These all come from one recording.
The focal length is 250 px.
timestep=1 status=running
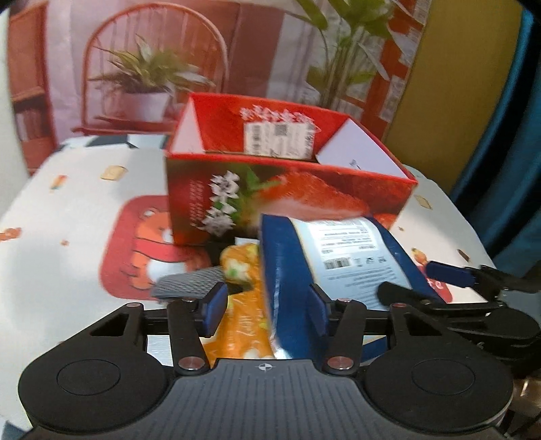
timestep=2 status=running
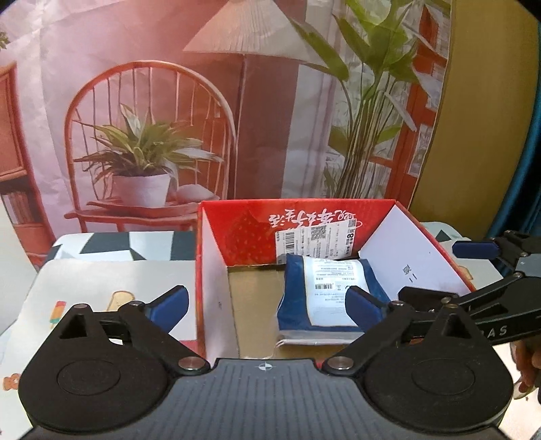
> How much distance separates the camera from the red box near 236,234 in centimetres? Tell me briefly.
33.4 cm from the camera.
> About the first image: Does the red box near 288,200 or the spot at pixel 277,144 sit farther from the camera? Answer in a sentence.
I think the spot at pixel 277,144.
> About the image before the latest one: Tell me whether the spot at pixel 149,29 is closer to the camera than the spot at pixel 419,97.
Yes
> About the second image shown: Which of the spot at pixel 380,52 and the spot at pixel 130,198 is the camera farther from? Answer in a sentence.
I think the spot at pixel 130,198.
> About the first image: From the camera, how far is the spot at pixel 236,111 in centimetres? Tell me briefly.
Close to 39.0 cm.
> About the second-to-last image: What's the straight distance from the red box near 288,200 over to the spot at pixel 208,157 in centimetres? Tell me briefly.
Roughly 9.6 cm in a straight line.
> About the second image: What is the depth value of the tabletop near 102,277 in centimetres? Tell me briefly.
About 33.5 cm.
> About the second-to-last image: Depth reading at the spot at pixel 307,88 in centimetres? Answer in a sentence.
I'd estimate 57.6 cm.
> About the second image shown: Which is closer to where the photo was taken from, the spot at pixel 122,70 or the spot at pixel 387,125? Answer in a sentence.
The spot at pixel 122,70 is closer to the camera.
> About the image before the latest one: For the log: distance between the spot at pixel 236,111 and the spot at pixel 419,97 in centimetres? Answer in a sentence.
The distance is about 55.9 cm.
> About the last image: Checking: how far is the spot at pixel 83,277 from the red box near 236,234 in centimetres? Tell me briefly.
Around 27.0 cm.
